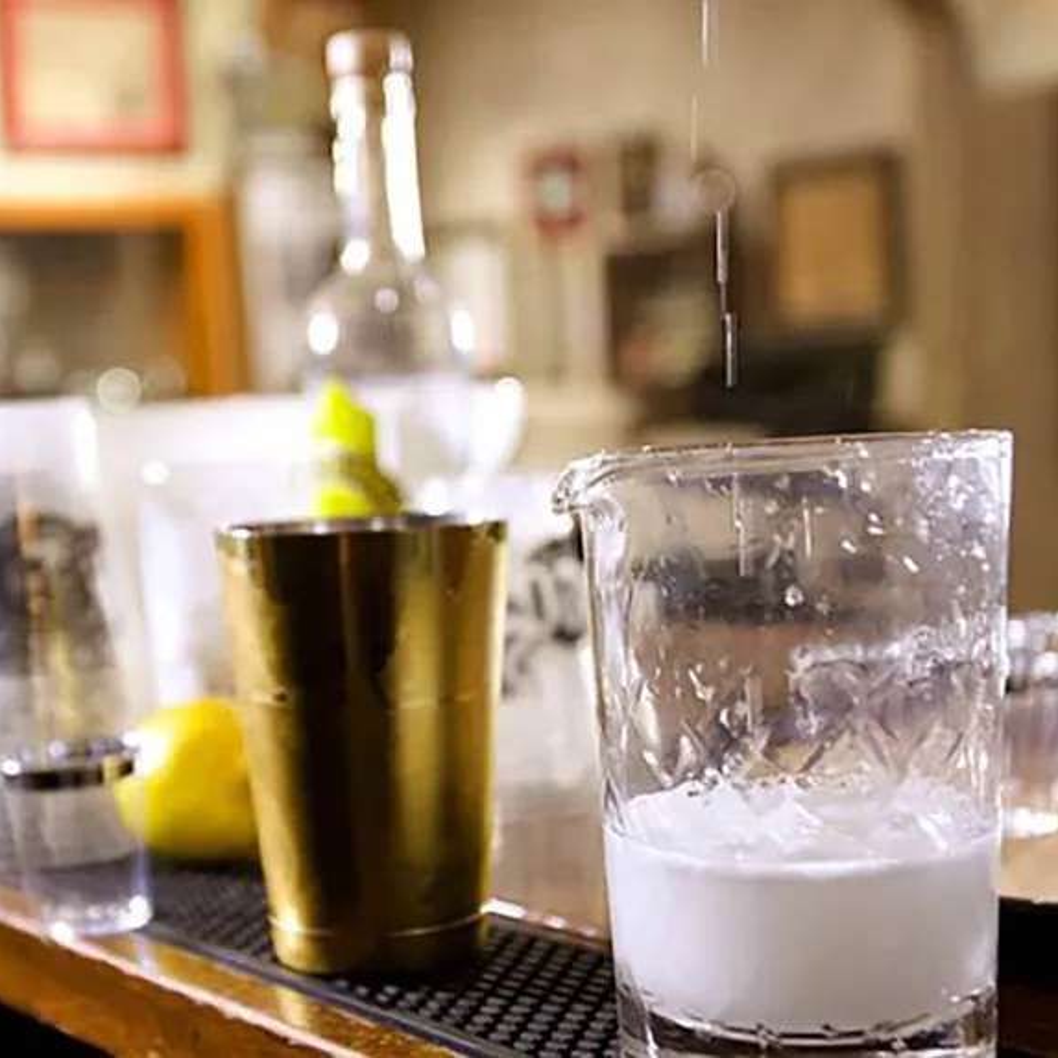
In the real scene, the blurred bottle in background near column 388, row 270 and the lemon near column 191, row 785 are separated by 29.3 centimetres, point to point.
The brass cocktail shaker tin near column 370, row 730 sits 98.1 centimetres from the camera.
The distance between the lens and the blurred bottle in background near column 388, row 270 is 132.0 centimetres.
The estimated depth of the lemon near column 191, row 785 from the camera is 112.4 centimetres.
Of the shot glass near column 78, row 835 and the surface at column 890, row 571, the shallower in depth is the surface at column 890, row 571.
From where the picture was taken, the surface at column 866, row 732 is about 87.8 centimetres away.
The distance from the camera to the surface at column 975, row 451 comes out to 87.3 centimetres.
